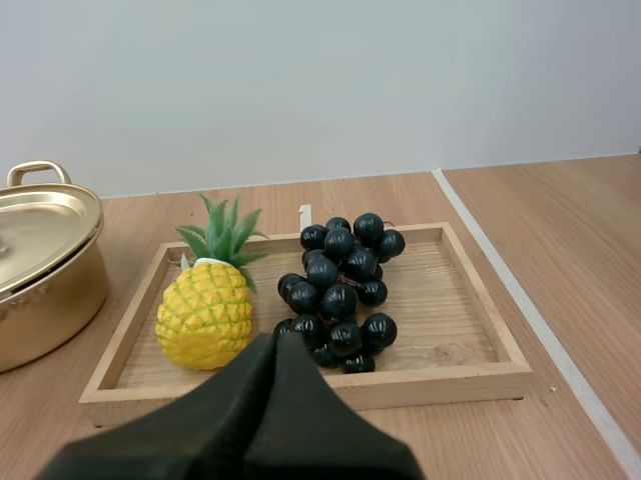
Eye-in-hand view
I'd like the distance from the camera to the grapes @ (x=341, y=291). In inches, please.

I'd estimate 9.1 inches.

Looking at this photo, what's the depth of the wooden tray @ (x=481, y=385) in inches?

Close to 8.7 inches.

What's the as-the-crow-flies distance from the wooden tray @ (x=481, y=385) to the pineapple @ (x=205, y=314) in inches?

Estimated: 6.4 inches.

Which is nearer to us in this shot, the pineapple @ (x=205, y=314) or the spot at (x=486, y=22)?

the pineapple @ (x=205, y=314)

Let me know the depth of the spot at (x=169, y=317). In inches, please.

I'd say 8.8 inches.

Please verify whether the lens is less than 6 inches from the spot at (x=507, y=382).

no

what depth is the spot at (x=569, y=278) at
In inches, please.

12.3 inches from the camera.

